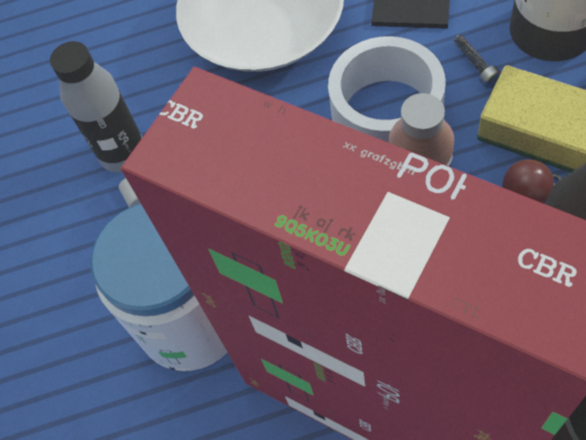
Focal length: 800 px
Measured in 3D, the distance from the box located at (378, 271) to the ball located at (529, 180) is 36 centimeters.
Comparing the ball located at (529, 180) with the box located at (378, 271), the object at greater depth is the ball.
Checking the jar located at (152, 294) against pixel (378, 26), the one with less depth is the jar located at (152, 294).
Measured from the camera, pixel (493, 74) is 69 centimeters away.
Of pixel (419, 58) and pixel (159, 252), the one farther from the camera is pixel (419, 58).
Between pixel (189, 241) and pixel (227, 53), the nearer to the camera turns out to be pixel (189, 241).
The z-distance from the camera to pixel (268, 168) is 32 centimeters.
